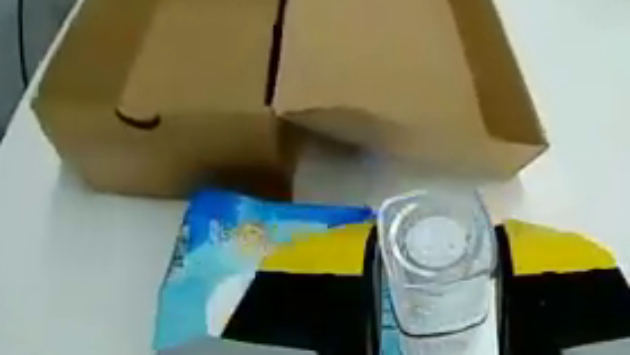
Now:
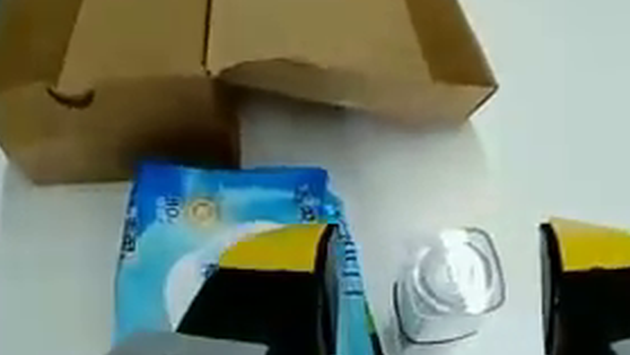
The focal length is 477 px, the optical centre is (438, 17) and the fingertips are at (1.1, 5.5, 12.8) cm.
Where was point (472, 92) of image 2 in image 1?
[523, 150]
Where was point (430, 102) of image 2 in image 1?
[482, 157]
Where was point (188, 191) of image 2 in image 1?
[240, 217]
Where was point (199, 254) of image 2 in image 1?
[246, 277]
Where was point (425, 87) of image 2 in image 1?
[479, 142]
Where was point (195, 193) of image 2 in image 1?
[247, 220]
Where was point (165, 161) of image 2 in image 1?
[222, 188]
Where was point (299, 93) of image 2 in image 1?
[357, 139]
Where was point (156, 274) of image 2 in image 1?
[202, 291]
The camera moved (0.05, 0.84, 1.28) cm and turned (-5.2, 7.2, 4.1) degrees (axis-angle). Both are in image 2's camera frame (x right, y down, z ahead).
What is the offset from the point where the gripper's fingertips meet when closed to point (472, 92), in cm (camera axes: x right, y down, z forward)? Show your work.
Match in image 1: (523, 150)
Lens distortion: small
Corrected for the turn = (523, 150) rotated by (5.2, -7.2, -4.1) degrees = (469, 99)
Disparity in y = 99 - 92 = 7 px, too small to triangulate
Depth: about 26.3 cm
Right of the camera = (x - centre x) * depth / focal length = (472 - 438) * 26.3 / 477 = 1.9 cm
Down from the camera = (y - centre y) * depth / focal length = (92 - 17) * 26.3 / 477 = 4.1 cm
Offset = (right, down, depth) - fingertips = (1.9, 4.1, 26.3) - (1.1, 5.5, 12.8) = (0.8, -1.4, 13.5) cm
Would closing now pinch that exact spot? no
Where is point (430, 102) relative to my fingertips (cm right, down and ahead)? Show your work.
Match in image 1: (482, 157)
Lens distortion: small
Corrected for the turn = (482, 157) rotated by (5.2, -7.2, -4.1) degrees = (430, 109)
Disparity in y = 109 - 102 = 7 px, too small to triangulate
Depth: about 25.9 cm
Right of the camera = (x - centre x) * depth / focal length = (430 - 438) * 25.9 / 477 = -0.4 cm
Down from the camera = (y - centre y) * depth / focal length = (102 - 17) * 25.9 / 477 = 4.6 cm
Offset = (right, down, depth) - fingertips = (-0.4, 4.6, 25.9) - (1.1, 5.5, 12.8) = (-1.5, -0.9, 13.1) cm
Would closing now pinch that exact spot? no
